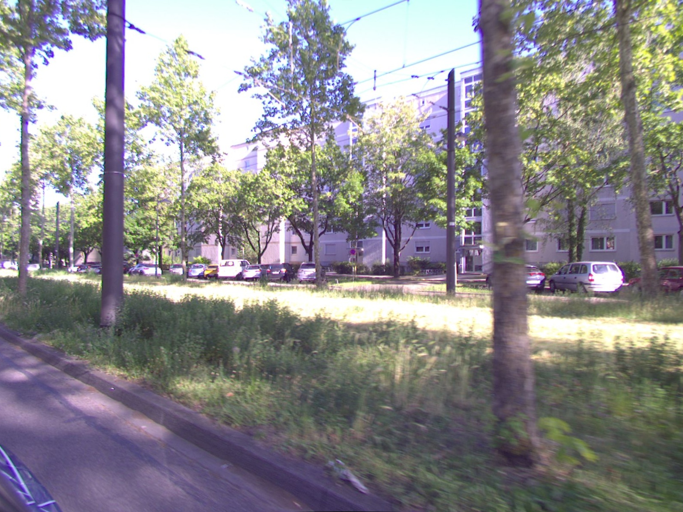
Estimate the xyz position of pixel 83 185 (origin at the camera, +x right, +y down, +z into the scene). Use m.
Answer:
(-28.27, -7.52, 47.26)

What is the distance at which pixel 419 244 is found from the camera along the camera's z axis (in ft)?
159

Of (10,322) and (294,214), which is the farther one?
(294,214)

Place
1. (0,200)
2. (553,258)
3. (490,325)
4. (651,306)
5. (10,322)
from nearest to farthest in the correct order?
(490,325) < (10,322) < (651,306) < (553,258) < (0,200)

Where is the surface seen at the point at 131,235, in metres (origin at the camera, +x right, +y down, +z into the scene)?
(-27.54, -2.65, 56.51)

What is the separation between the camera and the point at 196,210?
51.3m

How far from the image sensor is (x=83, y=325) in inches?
356

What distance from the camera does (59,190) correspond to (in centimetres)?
5422

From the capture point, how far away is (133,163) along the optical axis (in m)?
39.6

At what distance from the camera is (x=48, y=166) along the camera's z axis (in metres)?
44.6

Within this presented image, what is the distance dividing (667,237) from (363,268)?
86.5 ft

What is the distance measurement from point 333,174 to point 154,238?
23.6m

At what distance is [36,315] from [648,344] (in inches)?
425

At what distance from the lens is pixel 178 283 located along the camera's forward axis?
1016 inches

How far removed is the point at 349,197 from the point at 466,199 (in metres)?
8.48

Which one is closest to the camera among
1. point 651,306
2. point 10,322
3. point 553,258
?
point 10,322

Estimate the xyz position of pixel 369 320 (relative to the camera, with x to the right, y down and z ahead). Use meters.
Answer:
(0.63, 1.40, 9.50)

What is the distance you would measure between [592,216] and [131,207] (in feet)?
181

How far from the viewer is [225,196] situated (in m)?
44.9

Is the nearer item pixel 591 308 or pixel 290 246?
pixel 591 308

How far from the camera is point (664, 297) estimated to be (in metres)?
10.3

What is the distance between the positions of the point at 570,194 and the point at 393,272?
17.8 meters
